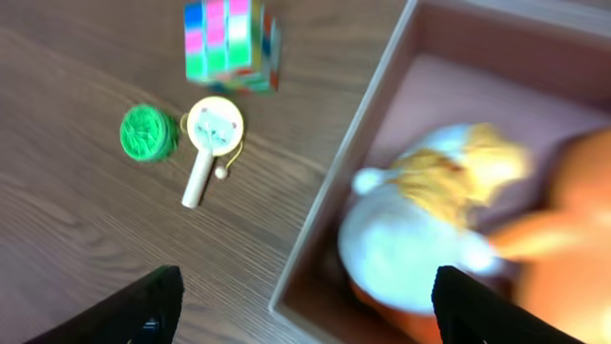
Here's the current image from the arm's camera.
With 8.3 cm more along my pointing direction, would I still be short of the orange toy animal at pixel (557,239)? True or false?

false

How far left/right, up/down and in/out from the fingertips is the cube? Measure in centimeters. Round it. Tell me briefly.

It needs 5 cm left, 7 cm up and 17 cm forward.

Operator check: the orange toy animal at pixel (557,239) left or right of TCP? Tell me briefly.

Hmm, right.

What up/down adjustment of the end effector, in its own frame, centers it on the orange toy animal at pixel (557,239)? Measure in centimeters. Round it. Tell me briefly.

You'd move 3 cm down.

